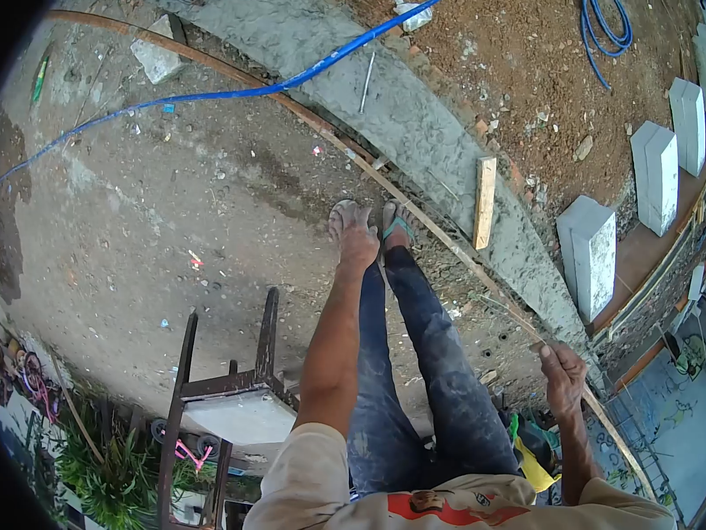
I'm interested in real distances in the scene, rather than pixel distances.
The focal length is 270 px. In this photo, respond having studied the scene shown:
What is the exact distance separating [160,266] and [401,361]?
1.264 meters

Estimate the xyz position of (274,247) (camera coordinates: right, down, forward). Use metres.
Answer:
(-0.272, -0.060, 0.920)

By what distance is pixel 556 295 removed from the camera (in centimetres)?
66.7

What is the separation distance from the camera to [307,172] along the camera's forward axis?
0.785 m

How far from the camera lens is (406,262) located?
0.806m

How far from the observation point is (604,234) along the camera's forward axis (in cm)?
67.7

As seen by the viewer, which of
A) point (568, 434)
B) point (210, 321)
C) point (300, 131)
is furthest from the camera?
point (210, 321)

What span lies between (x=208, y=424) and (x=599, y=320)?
1829mm

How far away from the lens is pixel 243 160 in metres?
0.735

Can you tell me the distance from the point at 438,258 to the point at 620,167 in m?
1.018

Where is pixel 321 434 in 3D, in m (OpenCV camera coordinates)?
(-0.038, 0.182, 0.251)

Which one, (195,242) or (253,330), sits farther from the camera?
(253,330)

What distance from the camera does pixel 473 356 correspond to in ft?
4.724

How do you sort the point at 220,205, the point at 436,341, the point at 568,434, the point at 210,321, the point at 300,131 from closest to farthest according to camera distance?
the point at 568,434 → the point at 436,341 → the point at 300,131 → the point at 220,205 → the point at 210,321

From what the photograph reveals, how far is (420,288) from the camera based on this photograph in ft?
2.352

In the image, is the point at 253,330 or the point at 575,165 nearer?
the point at 575,165

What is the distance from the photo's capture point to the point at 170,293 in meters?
1.000

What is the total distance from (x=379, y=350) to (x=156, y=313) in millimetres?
1137

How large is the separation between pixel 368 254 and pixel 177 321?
1100mm

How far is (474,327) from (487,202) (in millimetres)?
1009

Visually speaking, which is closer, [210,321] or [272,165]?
[272,165]

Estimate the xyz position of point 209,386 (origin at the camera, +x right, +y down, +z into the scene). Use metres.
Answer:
(-0.490, 0.399, 0.753)

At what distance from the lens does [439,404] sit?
0.502 meters
